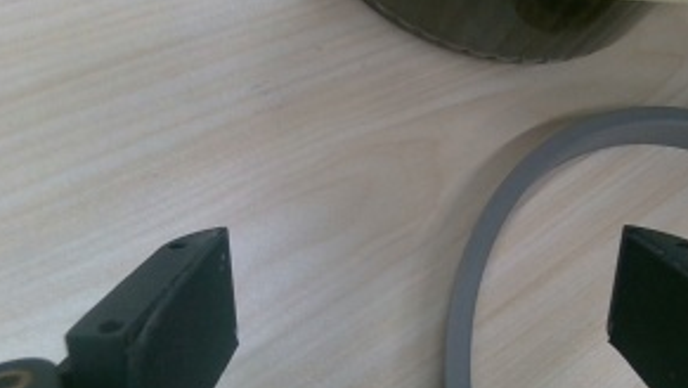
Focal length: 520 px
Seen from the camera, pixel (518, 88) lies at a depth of 20.5 cm.
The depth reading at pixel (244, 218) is 16.6 cm.
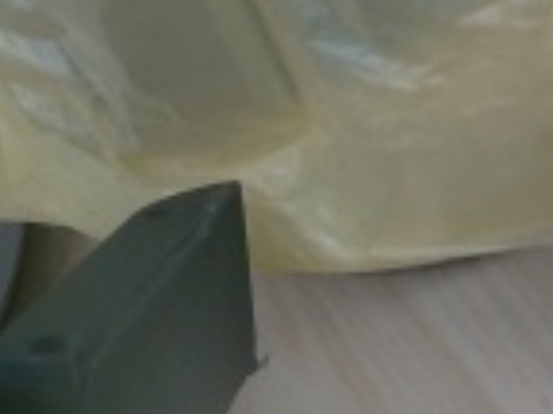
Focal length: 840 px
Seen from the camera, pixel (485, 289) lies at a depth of 21.8 cm.
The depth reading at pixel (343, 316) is 22.5 cm.
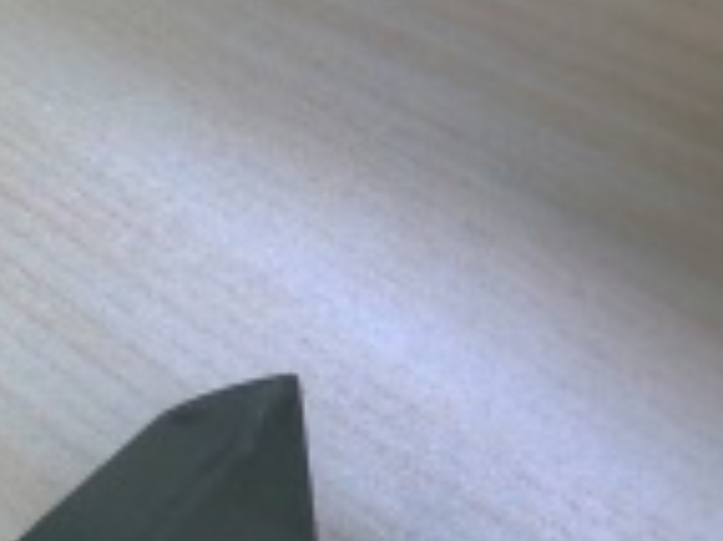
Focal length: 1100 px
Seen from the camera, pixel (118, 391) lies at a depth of 12.2 cm.
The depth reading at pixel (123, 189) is 13.8 cm.
